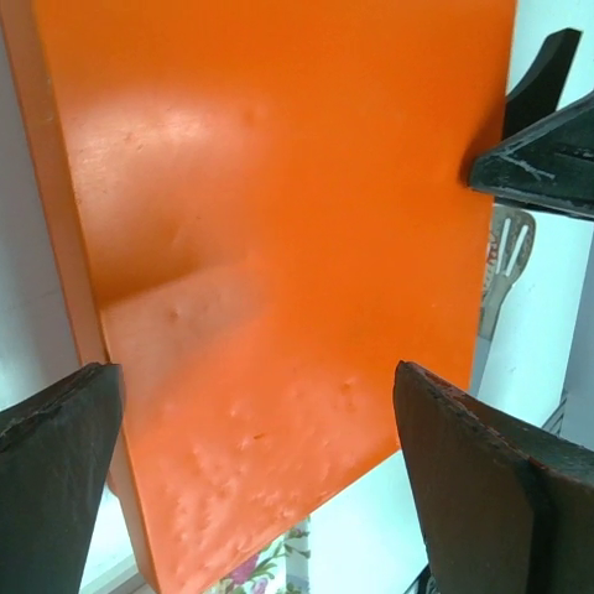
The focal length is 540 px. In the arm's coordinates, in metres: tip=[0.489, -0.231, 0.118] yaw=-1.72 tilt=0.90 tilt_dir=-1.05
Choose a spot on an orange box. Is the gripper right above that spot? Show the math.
Orange box: pixel (258, 133)
Spot straight below the gripper: (180, 331)
Gap right in the picture: about 0.032 m
Gap up in the picture: about 0.059 m
Picture right, in the arm's axes = (cos(yaw), sin(yaw)) = (cos(-1.72), sin(-1.72)) = (-0.149, -0.989)
Picture up, in the arm's axes = (-sin(yaw), cos(yaw)) = (0.989, -0.149)
Move = gap right * picture right + gap up * picture up = 0.032 * (-0.149, -0.989) + 0.059 * (0.989, -0.149) = (0.054, -0.040) m
Goal = tip + move = (0.489, -0.231) + (0.054, -0.040) = (0.543, -0.271) m
Distance to move = sqrt(0.054^2 + (-0.040)^2) = 0.067 m
Lined up (within 0.02 m)? 0.067 >= 0.02, so no
